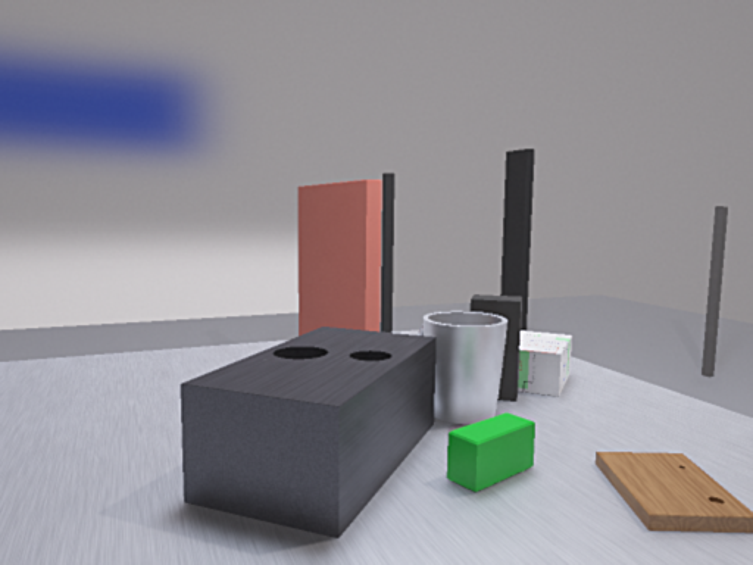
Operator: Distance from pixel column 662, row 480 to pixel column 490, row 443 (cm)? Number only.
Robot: 12
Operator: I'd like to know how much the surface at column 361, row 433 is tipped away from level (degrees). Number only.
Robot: 90
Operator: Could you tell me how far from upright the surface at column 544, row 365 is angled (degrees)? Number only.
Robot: 0
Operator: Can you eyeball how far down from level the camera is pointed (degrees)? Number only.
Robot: 7
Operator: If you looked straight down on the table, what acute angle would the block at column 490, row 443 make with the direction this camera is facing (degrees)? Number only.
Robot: 50
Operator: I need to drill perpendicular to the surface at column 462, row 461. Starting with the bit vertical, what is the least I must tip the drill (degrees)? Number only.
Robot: 90
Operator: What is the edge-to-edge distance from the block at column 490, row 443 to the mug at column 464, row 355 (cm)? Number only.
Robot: 7
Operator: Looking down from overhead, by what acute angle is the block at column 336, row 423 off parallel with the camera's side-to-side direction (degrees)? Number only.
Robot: 69
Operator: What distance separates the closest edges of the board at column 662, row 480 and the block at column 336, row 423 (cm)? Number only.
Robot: 14
